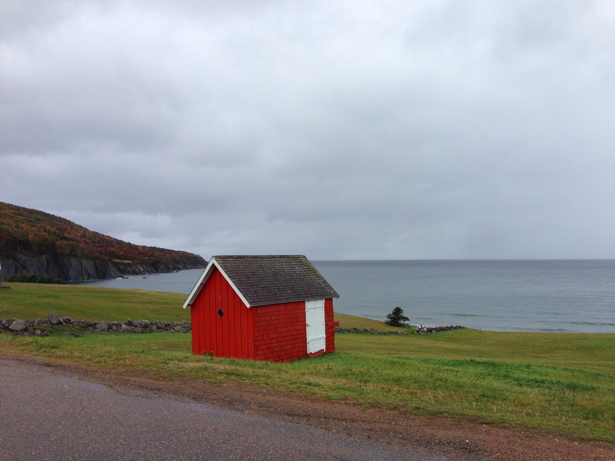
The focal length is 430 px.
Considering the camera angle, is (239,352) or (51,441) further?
(239,352)

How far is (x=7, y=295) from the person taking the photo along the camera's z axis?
34.3 meters

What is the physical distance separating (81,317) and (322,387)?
2625cm

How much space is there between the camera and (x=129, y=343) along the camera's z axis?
76.6 feet

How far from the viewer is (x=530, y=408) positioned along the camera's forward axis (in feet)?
36.2

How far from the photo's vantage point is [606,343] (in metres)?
34.2

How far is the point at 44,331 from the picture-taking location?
81.3 ft

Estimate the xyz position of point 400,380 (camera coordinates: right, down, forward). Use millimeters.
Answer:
(3076, 4953, 14305)

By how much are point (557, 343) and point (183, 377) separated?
35116mm

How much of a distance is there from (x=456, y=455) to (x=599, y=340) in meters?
36.0

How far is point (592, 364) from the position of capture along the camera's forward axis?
84.1 feet

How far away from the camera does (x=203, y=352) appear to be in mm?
21953

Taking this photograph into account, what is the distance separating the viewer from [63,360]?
1488 centimetres

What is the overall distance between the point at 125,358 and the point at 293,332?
30.2 ft

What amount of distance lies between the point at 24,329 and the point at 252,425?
868 inches

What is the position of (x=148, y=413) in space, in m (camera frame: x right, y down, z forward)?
(-3.17, 3.65, 8.62)

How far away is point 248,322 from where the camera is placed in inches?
804

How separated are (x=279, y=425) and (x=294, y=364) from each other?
455 inches

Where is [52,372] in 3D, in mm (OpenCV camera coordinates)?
(-7459, 4153, 12680)

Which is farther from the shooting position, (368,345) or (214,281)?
(368,345)

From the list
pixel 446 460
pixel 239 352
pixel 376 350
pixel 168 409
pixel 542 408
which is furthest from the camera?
pixel 376 350

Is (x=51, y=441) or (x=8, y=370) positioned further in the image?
(x=8, y=370)

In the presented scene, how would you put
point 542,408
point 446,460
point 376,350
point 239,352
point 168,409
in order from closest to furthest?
point 446,460, point 168,409, point 542,408, point 239,352, point 376,350
